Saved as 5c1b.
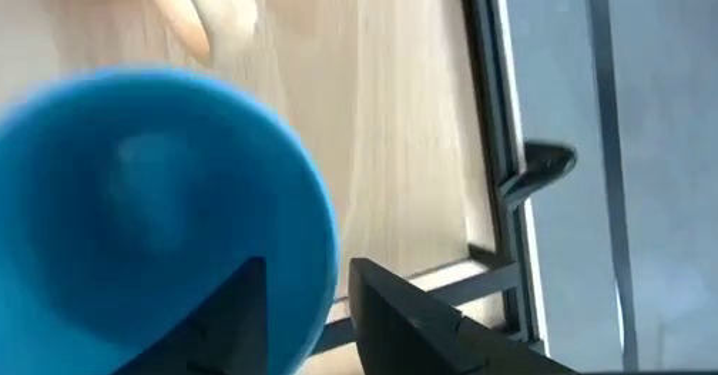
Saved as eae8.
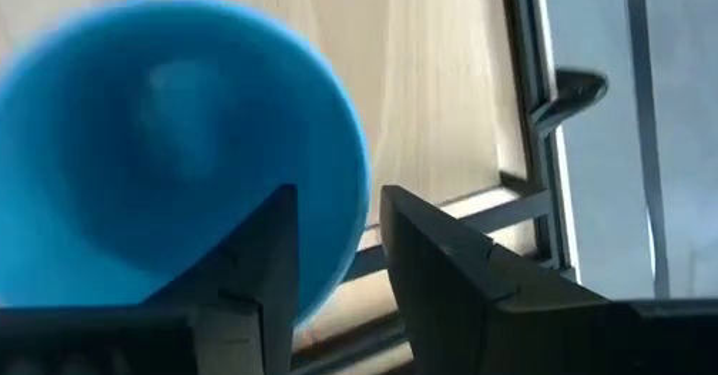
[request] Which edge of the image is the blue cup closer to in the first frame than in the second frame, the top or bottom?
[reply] bottom
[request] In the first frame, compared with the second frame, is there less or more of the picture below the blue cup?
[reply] less
